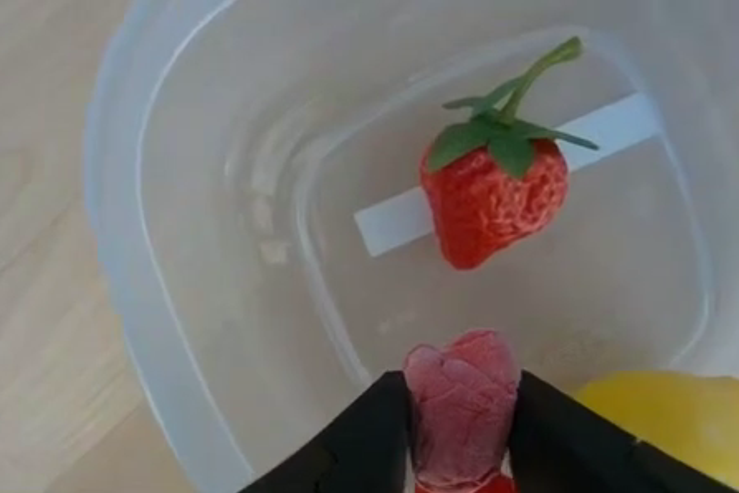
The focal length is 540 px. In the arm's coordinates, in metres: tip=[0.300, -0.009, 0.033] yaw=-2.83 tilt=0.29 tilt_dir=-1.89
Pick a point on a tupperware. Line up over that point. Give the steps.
Tupperware: pixel (143, 328)
Going straight down, the gripper lands at: (443, 392)
Gap right in the image ≈ -0.070 m
Gap up in the image ≈ 0.008 m
Image right, in the arm's axes = (cos(yaw), sin(yaw)) = (cos(-2.83), sin(-2.83)) = (-0.952, -0.307)
Image up, in the arm's axes = (-sin(yaw), cos(yaw)) = (0.307, -0.952)
Move = gap right · image right + gap up · image up = -0.070 · (-0.952, -0.307) + 0.008 · (0.307, -0.952) = (0.069, 0.014) m
Target = tip + move = (0.300, -0.009) + (0.069, 0.014) = (0.369, 0.005) m
Distance to move = √(0.069² + 0.014²) = 0.070 m
Already lined up (within 0.02 m)? 0.070 ≥ 0.02, so no
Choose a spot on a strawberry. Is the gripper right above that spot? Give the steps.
Strawberry: pixel (496, 192)
Going straight down, the gripper lands at: (443, 392)
Gap right in the image ≈ 0.013 m
Gap up in the image ≈ 0.041 m
Image right, in the arm's axes = (cos(yaw), sin(yaw)) = (cos(-2.83), sin(-2.83)) = (-0.952, -0.307)
Image up, in the arm's axes = (-sin(yaw), cos(yaw)) = (0.307, -0.952)
Move = gap right · image right + gap up · image up = 0.013 · (-0.952, -0.307) + 0.041 · (0.307, -0.952) = (0.000, -0.043) m
Target = tip + move = (0.300, -0.009) + (0.000, -0.043) = (0.300, -0.052) m
Distance to move = √(0.000² + (-0.043)²) = 0.043 m
Lined up (within 0.02 m)? 0.043 ≥ 0.02, so no
